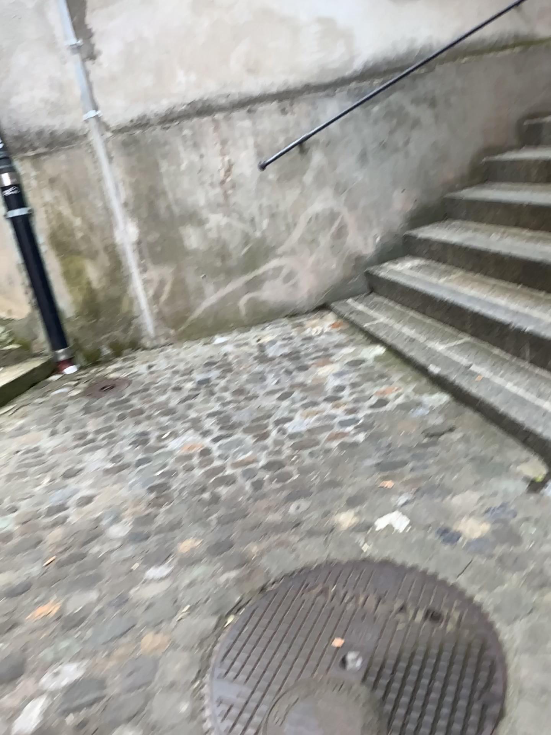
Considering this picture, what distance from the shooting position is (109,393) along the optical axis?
3.20m

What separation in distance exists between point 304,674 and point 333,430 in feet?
3.70

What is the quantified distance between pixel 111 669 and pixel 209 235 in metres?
2.76

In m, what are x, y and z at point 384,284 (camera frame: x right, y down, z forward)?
(0.68, -0.46, 3.76)

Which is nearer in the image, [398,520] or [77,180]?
[398,520]

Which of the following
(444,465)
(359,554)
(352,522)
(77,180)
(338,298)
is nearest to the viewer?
(359,554)

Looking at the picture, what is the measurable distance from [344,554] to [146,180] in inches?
106

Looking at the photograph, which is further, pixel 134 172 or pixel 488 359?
pixel 134 172

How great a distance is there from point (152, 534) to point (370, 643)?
86cm

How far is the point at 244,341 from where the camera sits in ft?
11.6

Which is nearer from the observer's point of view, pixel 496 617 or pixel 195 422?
pixel 496 617

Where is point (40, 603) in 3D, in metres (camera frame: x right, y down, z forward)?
(-0.71, 0.74, 1.86)

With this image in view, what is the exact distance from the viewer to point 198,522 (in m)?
2.06

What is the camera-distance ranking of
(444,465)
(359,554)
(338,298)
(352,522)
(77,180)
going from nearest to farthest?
1. (359,554)
2. (352,522)
3. (444,465)
4. (77,180)
5. (338,298)

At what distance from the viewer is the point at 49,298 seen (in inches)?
147

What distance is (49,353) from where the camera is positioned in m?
3.79

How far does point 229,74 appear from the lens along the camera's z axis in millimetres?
3664

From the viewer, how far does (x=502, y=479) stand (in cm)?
195

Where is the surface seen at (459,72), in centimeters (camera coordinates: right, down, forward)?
(116, -180, 383)

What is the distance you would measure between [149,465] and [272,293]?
70.7 inches

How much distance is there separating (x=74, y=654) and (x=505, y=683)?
108 centimetres

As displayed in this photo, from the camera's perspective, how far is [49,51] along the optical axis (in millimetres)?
3473

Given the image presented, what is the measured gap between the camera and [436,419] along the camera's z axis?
7.83 ft
